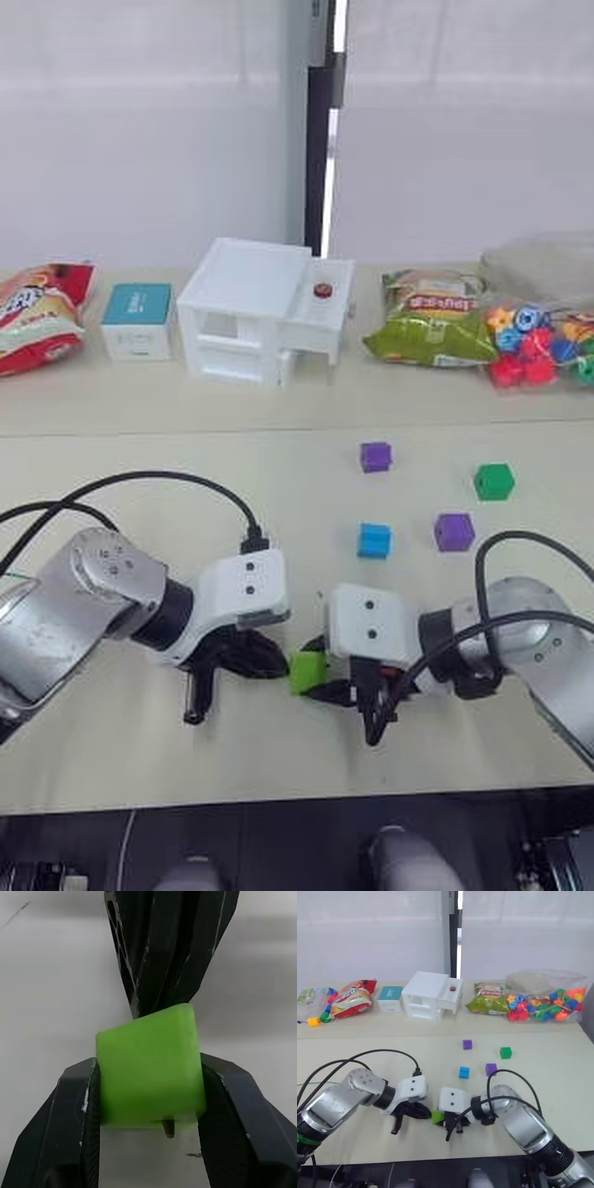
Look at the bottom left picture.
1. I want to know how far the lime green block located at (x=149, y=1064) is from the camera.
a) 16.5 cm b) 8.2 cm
b)
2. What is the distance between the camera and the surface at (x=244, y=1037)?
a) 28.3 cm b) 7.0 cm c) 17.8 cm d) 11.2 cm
d)
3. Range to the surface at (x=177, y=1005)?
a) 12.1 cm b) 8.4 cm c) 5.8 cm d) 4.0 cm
b)
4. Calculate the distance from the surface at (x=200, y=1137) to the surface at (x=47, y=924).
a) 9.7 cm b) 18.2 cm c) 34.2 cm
a)
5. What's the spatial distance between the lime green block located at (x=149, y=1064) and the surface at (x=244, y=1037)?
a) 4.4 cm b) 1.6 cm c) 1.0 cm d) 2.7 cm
a)
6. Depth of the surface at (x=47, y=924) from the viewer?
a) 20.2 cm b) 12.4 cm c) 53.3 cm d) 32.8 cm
b)
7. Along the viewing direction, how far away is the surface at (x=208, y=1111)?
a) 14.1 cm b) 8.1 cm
b)
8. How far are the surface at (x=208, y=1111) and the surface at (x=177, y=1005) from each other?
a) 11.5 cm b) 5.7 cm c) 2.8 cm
c)
